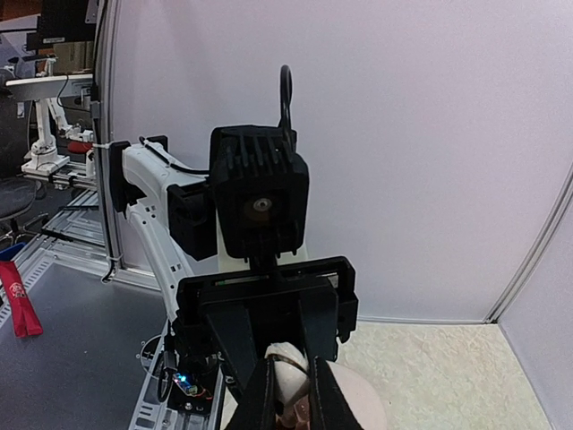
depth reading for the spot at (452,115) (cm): 47.4
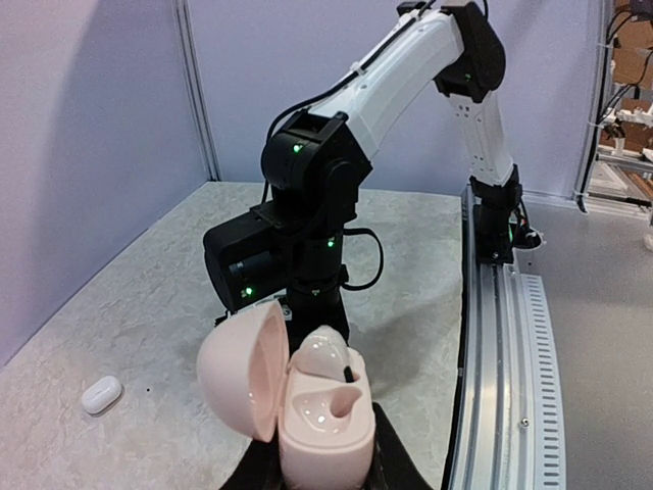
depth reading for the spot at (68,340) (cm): 47.3
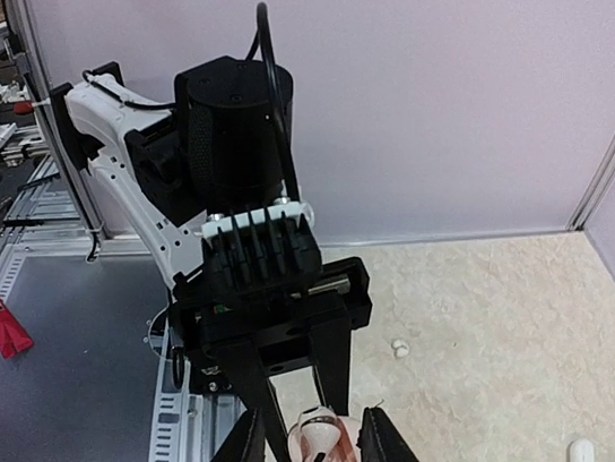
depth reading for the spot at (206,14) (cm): 42.2
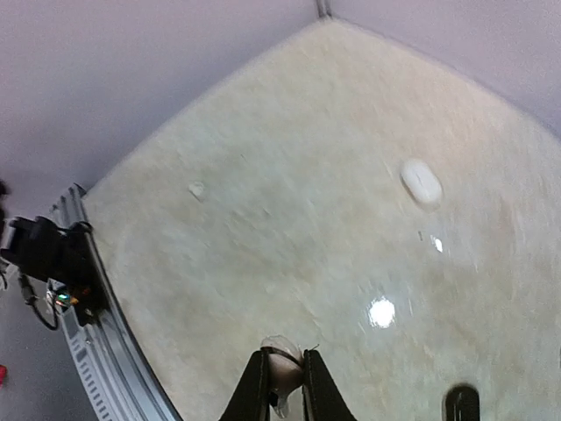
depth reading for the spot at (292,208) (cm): 40.1
